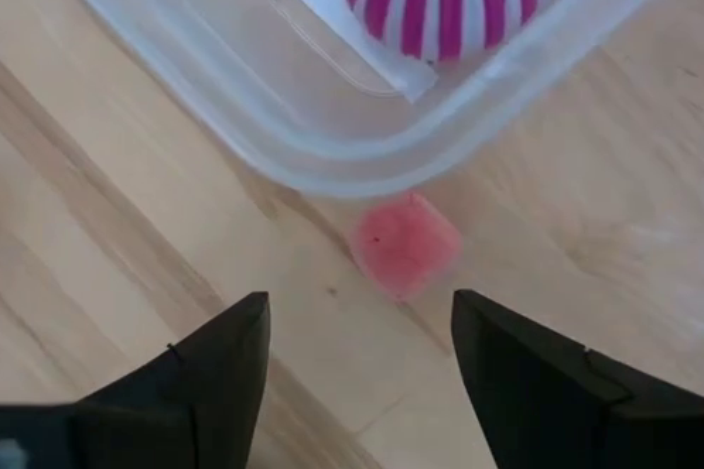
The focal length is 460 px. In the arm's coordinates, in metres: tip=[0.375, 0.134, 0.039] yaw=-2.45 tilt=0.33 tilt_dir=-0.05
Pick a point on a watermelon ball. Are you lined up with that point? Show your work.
Watermelon ball: at (406, 240)
Going straight down, the gripper lands at: (374, 280)
Offset right in the picture ~ 0.009 m
Offset up in the picture ~ 0.012 m
Picture right, in the arm's axes = (cos(yaw), sin(yaw)) = (cos(-2.45), sin(-2.45)) = (-0.770, -0.638)
Picture up, in the arm's axes = (-sin(yaw), cos(yaw)) = (0.638, -0.770)
Move = offset right * picture right + offset up * picture up = 0.009 * (-0.770, -0.638) + 0.012 * (0.638, -0.770) = (0.001, -0.015) m
Goal = tip + move = (0.375, 0.134) + (0.001, -0.015) = (0.376, 0.119) m
Length of the move = sqrt(0.001**2 + (-0.015)**2) = 0.015 m
Lined up (within 0.02 m)? 0.015 < 0.02, so yes
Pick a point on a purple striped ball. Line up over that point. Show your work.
Purple striped ball: at (441, 16)
Going straight down, the gripper lands at: (374, 280)
Offset right in the picture ~ 0.016 m
Offset up in the picture ~ 0.070 m
Picture right, in the arm's axes = (cos(yaw), sin(yaw)) = (cos(-2.45), sin(-2.45)) = (-0.770, -0.638)
Picture up, in the arm's axes = (-sin(yaw), cos(yaw)) = (0.638, -0.770)
Move = offset right * picture right + offset up * picture up = 0.016 * (-0.770, -0.638) + 0.070 * (0.638, -0.770) = (0.032, -0.064) m
Goal = tip + move = (0.375, 0.134) + (0.032, -0.064) = (0.407, 0.070) m
Length of the move = sqrt(0.032**2 + (-0.064)**2) = 0.072 m
Lined up already (within 0.02 m)? 0.072 >= 0.02, so no
